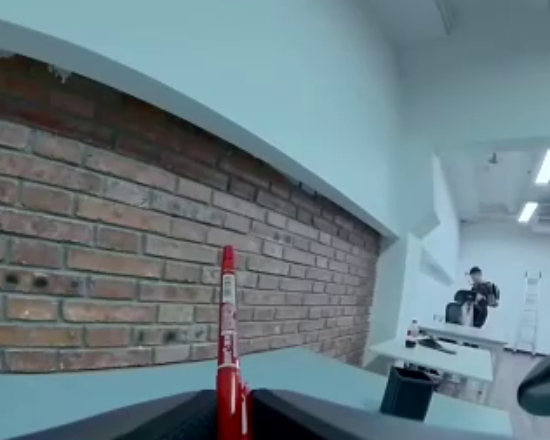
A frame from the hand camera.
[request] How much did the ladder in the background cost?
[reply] The photo can't show what the ladder cost.
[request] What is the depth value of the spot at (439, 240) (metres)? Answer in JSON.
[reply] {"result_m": 3.16}
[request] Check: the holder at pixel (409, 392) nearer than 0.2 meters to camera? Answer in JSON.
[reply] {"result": false}
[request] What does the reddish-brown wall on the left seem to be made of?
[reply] Bricks
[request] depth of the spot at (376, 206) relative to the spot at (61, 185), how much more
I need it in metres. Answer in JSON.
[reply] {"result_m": 0.95}
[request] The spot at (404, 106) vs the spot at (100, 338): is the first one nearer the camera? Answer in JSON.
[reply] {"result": false}
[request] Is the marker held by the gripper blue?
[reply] No, the marker is red.
